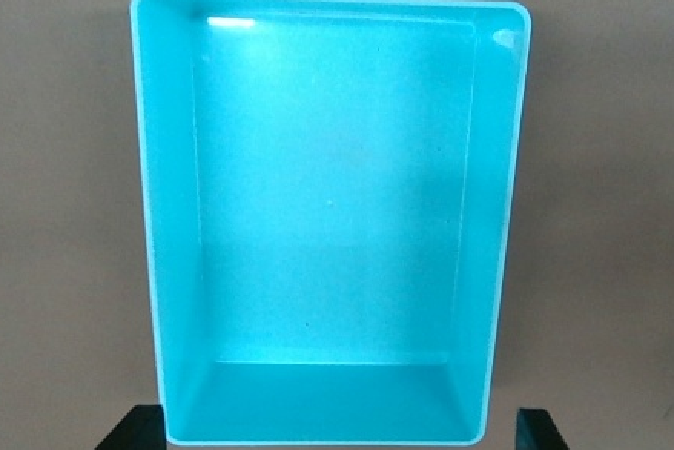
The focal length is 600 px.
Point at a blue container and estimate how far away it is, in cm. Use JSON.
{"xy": [330, 134], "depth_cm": 48.1}
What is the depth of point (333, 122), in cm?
47.8
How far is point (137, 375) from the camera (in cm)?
53.5
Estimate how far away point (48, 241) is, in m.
0.494
